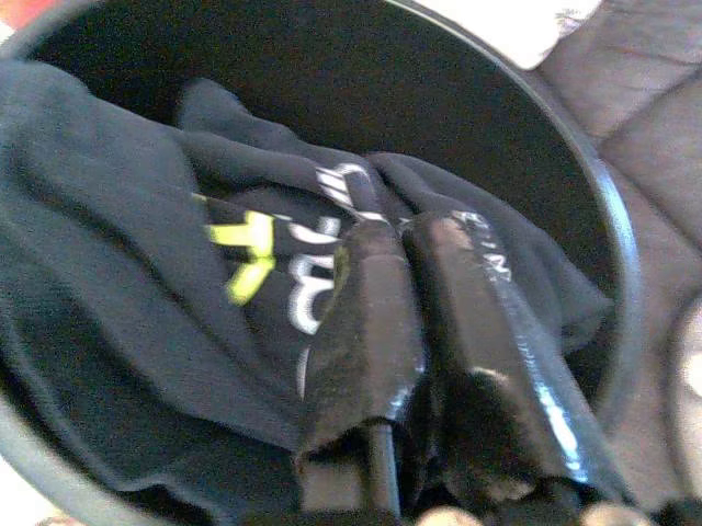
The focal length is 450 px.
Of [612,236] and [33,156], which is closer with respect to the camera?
[33,156]

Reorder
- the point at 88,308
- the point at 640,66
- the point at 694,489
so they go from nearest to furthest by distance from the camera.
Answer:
1. the point at 88,308
2. the point at 694,489
3. the point at 640,66

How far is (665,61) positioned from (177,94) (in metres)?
0.722

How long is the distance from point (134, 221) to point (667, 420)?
1.947ft

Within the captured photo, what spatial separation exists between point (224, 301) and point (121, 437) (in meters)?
0.049

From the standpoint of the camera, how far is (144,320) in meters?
0.120

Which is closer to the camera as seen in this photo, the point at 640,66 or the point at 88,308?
the point at 88,308

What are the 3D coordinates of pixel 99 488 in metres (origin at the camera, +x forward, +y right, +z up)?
(0.104, -0.060, -0.054)

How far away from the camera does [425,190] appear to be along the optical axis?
0.214 meters

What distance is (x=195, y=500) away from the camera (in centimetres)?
10.5

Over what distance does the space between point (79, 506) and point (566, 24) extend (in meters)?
0.731

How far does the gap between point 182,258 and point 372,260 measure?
92mm

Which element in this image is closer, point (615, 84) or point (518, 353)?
point (518, 353)

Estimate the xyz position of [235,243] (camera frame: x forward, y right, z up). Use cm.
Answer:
(16.8, -4.5, 0.6)

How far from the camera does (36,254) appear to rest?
111 mm

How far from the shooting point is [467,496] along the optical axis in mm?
63

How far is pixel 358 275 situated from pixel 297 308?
92mm

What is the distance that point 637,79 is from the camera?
2.231 ft

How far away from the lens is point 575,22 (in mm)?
608

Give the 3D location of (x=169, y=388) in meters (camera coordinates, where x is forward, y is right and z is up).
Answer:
(0.113, -0.047, -0.033)

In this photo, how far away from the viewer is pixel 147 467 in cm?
10.6

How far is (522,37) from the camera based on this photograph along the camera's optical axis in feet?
2.013

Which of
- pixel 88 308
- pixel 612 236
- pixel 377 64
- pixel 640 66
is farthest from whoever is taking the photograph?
pixel 640 66
